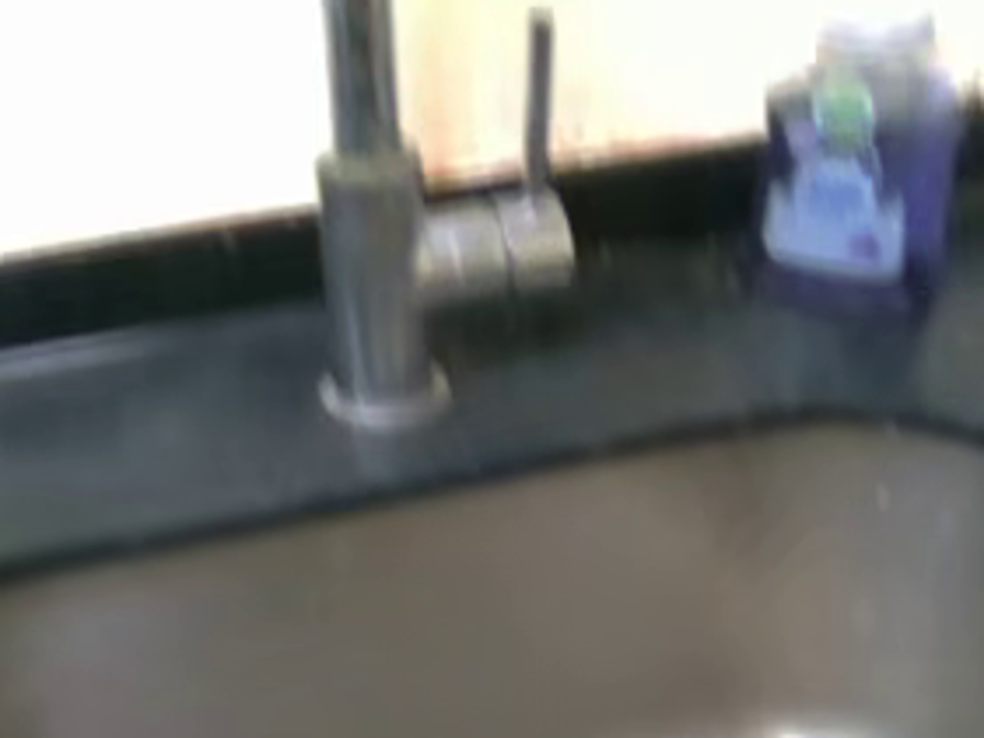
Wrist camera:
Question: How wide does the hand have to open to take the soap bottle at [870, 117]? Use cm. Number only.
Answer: 7.5

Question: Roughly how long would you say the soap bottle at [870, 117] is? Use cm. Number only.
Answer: 11.6

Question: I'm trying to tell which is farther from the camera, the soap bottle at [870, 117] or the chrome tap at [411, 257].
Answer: soap bottle

